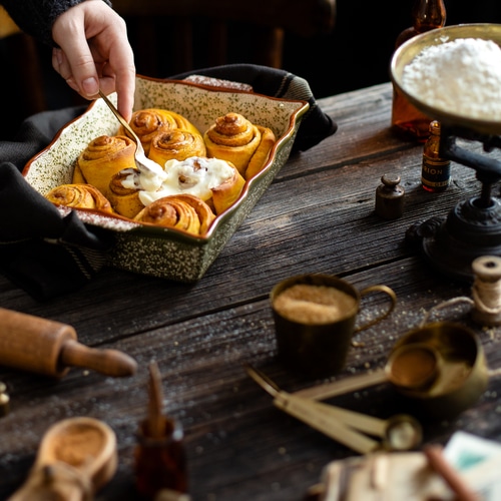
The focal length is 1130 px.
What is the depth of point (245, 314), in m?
1.09
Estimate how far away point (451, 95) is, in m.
1.04
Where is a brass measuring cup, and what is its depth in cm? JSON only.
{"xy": [436, 380], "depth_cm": 96.2}
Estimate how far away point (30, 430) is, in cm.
97.4
